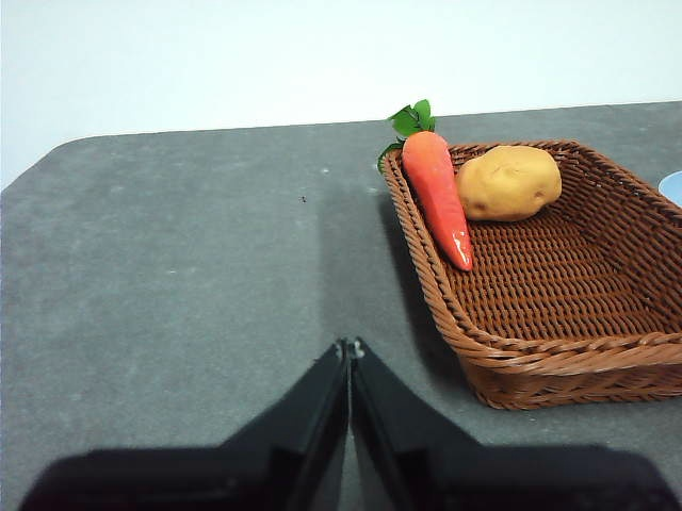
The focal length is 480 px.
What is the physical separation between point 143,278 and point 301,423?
0.337m

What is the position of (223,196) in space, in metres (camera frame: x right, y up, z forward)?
(-0.134, 0.064, 0.516)

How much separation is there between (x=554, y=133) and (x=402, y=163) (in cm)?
34.4

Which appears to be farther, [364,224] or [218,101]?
[218,101]

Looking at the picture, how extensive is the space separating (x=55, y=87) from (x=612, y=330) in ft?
2.388

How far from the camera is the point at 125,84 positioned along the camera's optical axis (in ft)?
2.217

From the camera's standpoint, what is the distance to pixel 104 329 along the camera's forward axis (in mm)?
333

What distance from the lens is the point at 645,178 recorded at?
535mm

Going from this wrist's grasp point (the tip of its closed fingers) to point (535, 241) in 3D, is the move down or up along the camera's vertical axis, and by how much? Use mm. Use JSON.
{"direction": "up", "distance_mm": 39}

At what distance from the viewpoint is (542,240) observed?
0.403 meters

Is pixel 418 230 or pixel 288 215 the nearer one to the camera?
pixel 418 230

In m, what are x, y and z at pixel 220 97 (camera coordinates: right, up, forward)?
(-0.186, 0.229, 0.700)

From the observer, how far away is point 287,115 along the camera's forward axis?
2.383ft

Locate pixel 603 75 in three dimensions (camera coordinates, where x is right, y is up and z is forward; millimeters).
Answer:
(397, 283, 758)

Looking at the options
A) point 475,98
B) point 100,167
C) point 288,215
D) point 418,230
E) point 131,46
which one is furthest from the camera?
point 475,98

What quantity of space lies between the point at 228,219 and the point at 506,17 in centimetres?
50.8

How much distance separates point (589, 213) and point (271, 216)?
286mm

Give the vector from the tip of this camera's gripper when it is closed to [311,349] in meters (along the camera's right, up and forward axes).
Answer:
(-0.024, -0.034, 0.180)

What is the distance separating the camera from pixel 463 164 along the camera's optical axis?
1.446 feet

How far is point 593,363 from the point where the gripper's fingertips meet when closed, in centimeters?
13.6

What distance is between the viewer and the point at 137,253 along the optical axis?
0.416m

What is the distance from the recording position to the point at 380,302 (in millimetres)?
354

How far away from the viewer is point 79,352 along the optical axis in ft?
1.027

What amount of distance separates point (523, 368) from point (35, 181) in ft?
1.898

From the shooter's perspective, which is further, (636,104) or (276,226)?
(636,104)

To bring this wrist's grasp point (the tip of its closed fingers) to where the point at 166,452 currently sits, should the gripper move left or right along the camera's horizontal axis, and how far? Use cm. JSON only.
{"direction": "left", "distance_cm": 2.1}

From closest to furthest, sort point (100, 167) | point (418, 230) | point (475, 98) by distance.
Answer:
1. point (418, 230)
2. point (100, 167)
3. point (475, 98)
